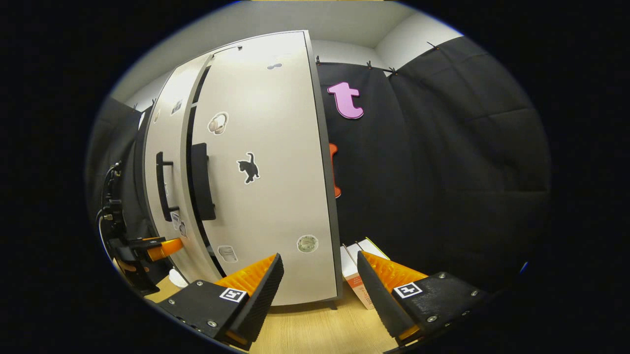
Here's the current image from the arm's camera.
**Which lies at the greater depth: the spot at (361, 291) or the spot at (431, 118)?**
spot at (431, 118)

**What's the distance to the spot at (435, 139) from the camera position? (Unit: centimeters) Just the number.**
65.6

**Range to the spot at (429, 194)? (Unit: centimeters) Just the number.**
72.3

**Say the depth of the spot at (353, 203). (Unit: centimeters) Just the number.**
79.0

